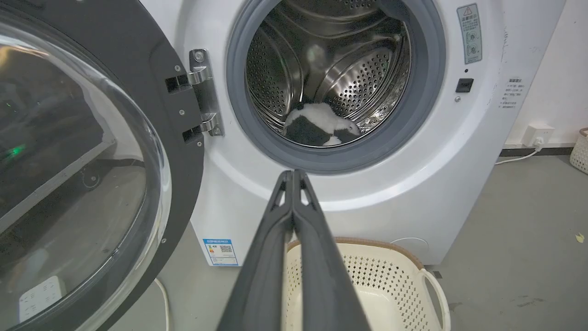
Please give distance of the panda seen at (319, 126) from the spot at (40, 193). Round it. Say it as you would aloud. fifty-one centimetres
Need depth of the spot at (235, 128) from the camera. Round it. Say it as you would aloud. forty centimetres
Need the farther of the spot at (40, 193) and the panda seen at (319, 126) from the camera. the panda seen at (319, 126)
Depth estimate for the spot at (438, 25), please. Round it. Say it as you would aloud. thirty centimetres
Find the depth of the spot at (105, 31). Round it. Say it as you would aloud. twenty-two centimetres
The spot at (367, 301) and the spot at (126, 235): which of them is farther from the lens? the spot at (367, 301)
